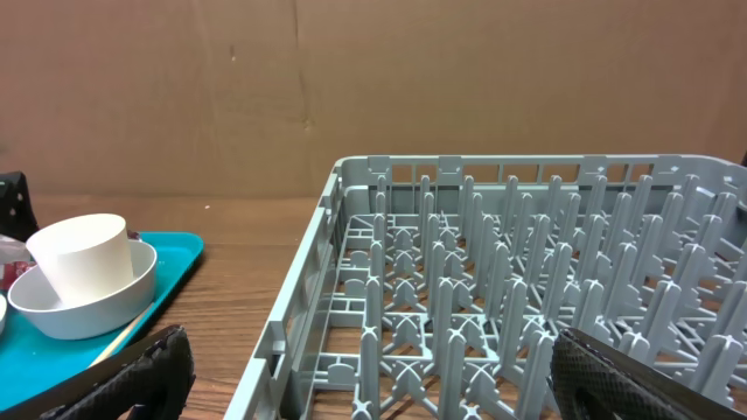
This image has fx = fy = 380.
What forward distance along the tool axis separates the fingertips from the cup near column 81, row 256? 20.7 cm
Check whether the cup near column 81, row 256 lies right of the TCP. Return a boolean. False
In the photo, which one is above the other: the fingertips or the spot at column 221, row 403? The fingertips
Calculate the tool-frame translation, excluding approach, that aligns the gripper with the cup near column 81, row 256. 25.4 cm to the left, 10.3 cm down
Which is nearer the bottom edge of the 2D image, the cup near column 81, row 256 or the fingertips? The fingertips
